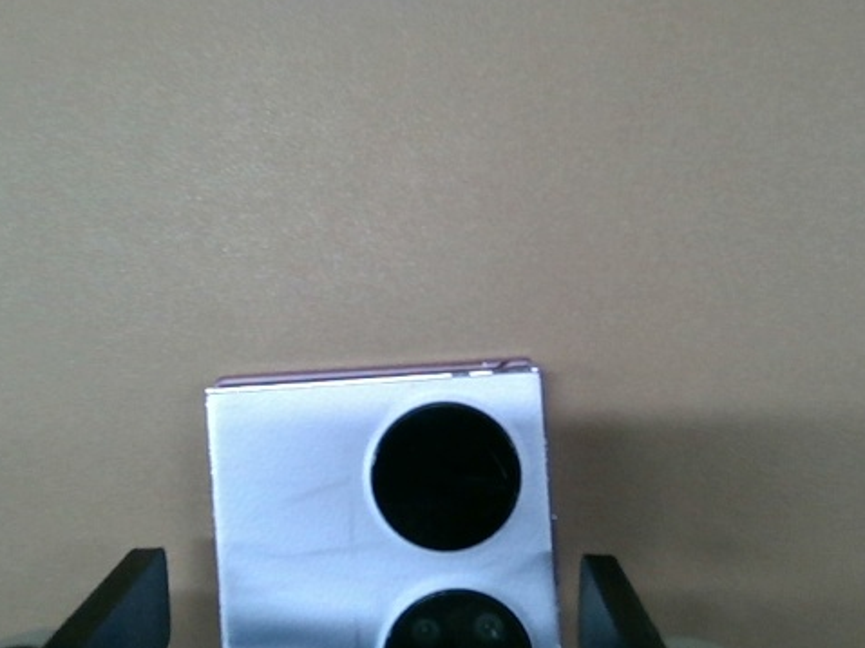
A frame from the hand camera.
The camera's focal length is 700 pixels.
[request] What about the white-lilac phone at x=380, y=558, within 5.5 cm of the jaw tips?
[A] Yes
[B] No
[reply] A
